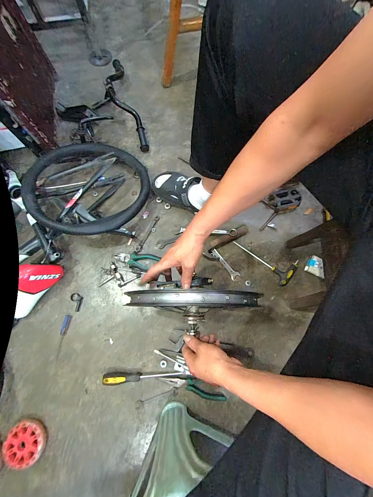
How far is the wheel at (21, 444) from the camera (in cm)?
53.4
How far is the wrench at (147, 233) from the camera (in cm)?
70.2
